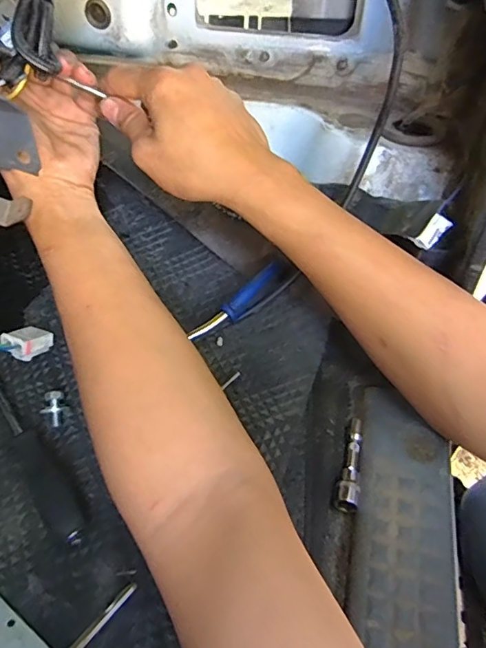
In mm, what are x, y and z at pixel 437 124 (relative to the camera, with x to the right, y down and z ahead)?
(174, -179, 452)

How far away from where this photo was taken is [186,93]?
0.344 m

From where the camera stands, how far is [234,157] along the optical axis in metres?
0.344

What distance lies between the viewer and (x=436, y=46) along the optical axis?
447mm

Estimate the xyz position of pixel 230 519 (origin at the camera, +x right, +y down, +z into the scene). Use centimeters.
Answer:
(-0.6, 9.6, 24.8)

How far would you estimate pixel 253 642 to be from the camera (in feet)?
0.637

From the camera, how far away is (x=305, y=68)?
0.512 m

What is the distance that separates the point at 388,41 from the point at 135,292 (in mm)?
344

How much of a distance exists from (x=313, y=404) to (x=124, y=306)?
16.3cm

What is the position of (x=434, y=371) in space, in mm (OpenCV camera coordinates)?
(126, 31, 333)

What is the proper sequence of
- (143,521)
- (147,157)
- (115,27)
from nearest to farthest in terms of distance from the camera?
1. (143,521)
2. (147,157)
3. (115,27)

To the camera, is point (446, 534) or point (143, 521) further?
point (446, 534)

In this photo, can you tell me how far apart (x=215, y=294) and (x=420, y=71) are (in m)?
0.280

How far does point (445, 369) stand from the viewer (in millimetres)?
330

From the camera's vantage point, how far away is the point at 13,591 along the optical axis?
289 millimetres

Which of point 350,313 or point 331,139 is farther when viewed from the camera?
point 331,139

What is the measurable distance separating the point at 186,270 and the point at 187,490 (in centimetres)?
23.8

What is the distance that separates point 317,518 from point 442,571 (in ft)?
0.261

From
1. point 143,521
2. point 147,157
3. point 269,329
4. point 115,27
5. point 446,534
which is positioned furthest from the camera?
point 115,27

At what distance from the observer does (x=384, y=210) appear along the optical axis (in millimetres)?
406

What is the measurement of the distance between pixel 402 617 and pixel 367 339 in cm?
17.1

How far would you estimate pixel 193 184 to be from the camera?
35.0cm
